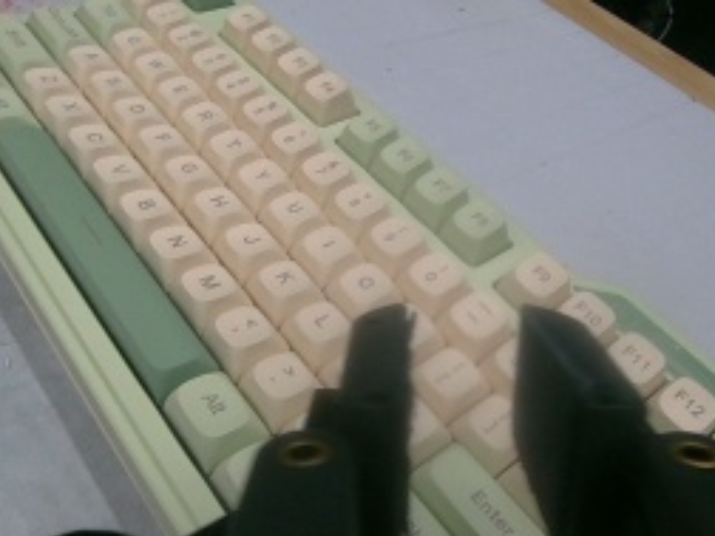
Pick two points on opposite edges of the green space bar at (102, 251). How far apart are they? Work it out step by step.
True size ~ 1.7 cm
Opposite edges: (72, 272), (124, 237)
Apparent size = sqrt((124 - 72)**2 + (272 - 237)**2) = 63 px
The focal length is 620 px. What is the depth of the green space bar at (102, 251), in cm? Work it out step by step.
Distance from the camera = focal length * true size / apparent size = 620 * 1.7 / 63 = 16.7 cm
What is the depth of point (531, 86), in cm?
34.9
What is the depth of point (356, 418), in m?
0.078
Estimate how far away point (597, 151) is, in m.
0.319
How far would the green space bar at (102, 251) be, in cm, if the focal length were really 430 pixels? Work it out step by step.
Distance from the camera = focal length * true size / apparent size = 430 * 1.7 / 63 = 11.6 cm
